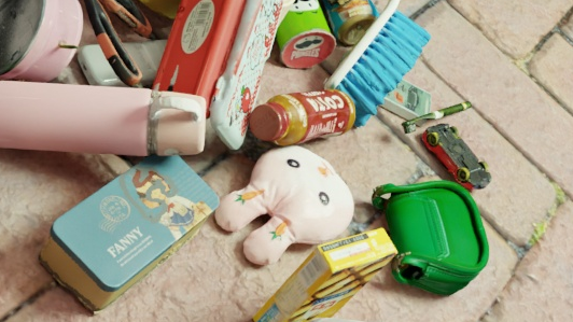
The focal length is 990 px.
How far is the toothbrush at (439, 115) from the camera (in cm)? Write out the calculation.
Edges: (403, 129), (471, 104)
Real span parallel to the image plane ~ 9.5 cm
Span in the image = sqrt((471 - 403)**2 + (129 - 104)**2) = 72 px
Distance = focal length * real span / span in the image = 990 * 9.5 / 72 = 130.6 cm
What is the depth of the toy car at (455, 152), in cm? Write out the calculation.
Edges: (431, 126), (483, 188)
Real span parallel to the image plane ~ 10.4 cm
Span in the image = sqrt((483 - 431)**2 + (188 - 126)**2) = 81 px
Distance = focal length * real span / span in the image = 990 * 10.4 / 81 = 127.1 cm
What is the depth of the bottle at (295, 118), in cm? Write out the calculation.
Edges: (248, 124), (355, 111)
Real span parallel to the image plane ~ 12.1 cm
Span in the image = sqrt((355 - 248)**2 + (124 - 111)**2) = 108 px
Distance = focal length * real span / span in the image = 990 * 12.1 / 108 = 110.9 cm
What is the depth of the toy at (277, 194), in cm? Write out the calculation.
Edges: (244, 257), (340, 175)
Real span parallel to the image plane ~ 13.5 cm
Span in the image = sqrt((340 - 244)**2 + (257 - 175)**2) = 126 px
Distance = focal length * real span / span in the image = 990 * 13.5 / 126 = 106.1 cm
